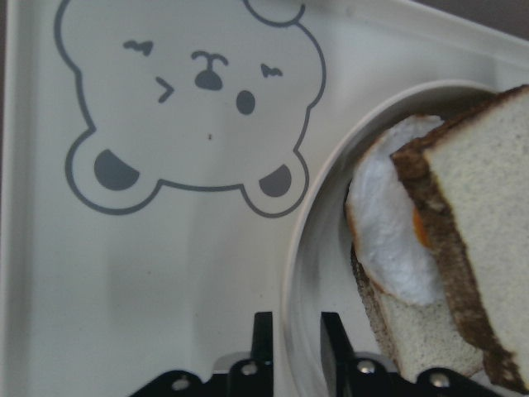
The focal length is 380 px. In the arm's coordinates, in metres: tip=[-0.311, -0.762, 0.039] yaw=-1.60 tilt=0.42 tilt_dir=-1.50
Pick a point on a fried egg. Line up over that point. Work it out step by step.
Fried egg: pixel (388, 240)
Spot straight below the gripper: (267, 314)
Offset right in the picture ≈ 0.054 m
Offset up in the picture ≈ 0.037 m
Picture right, in the arm's axes = (cos(yaw), sin(yaw)) = (cos(-1.60), sin(-1.60)) = (-0.029, -1.000)
Picture up, in the arm's axes = (-sin(yaw), cos(yaw)) = (1.000, -0.029)
Move = offset right × picture right + offset up × picture up = 0.054 × (-0.029, -1.000) + 0.037 × (1.000, -0.029) = (0.035, -0.055) m
Target = tip + move = (-0.311, -0.762) + (0.035, -0.055) = (-0.276, -0.817) m
Length of the move = √(0.035² + (-0.055)²) = 0.065 m
Lined up to begin with (within 0.02 m)? 0.065 ≥ 0.02, so no
